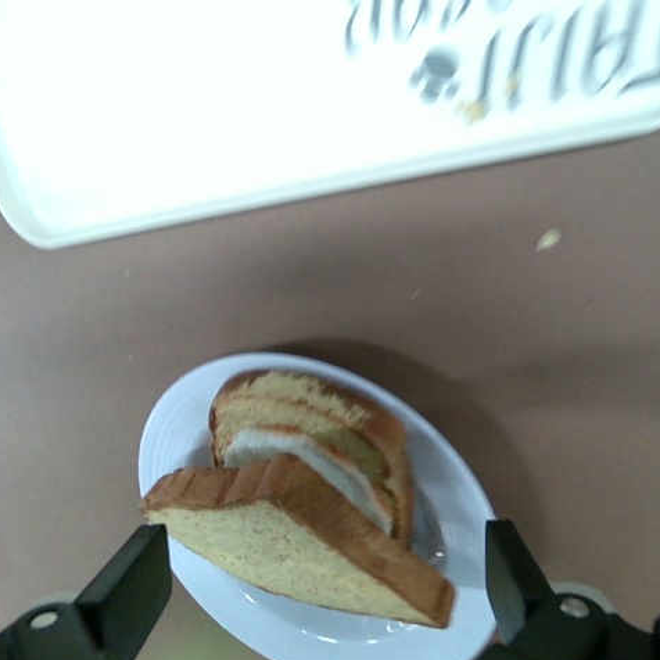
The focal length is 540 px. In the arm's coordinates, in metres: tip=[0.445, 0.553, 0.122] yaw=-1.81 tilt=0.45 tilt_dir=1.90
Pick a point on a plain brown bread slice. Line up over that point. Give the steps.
Plain brown bread slice: at (265, 520)
Going straight down, the gripper lands at: (410, 407)
Gap right in the picture: about -0.036 m
Gap up in the picture: about -0.021 m
Picture right, in the arm's axes = (cos(yaw), sin(yaw)) = (cos(-1.81), sin(-1.81)) = (-0.237, -0.972)
Picture up, in the arm's axes = (-sin(yaw), cos(yaw)) = (0.972, -0.237)
Move = gap right * picture right + gap up * picture up = -0.036 * (-0.237, -0.972) + (-0.021) * (0.972, -0.237) = (-0.012, 0.040) m
Target = tip + move = (0.445, 0.553) + (-0.012, 0.040) = (0.433, 0.593) m
Distance to move = sqrt((-0.012)^2 + 0.040^2) = 0.042 m
Already lined up (within 0.02 m)? 0.042 >= 0.02, so no
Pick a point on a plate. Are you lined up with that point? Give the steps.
Plate: at (283, 630)
Going straight down, the gripper lands at: (410, 407)
Gap right in the picture: about -0.078 m
Gap up in the picture: about -0.168 m
Picture right, in the arm's axes = (cos(yaw), sin(yaw)) = (cos(-1.81), sin(-1.81)) = (-0.237, -0.972)
Picture up, in the arm's axes = (-sin(yaw), cos(yaw)) = (0.972, -0.237)
Move = gap right * picture right + gap up * picture up = -0.078 * (-0.237, -0.972) + (-0.168) * (0.972, -0.237) = (-0.145, 0.116) m
Target = tip + move = (0.445, 0.553) + (-0.145, 0.116) = (0.300, 0.669) m
Distance to move = sqrt((-0.145)^2 + 0.116^2) = 0.186 m
Lined up (within 0.02 m)? 0.186 >= 0.02, so no
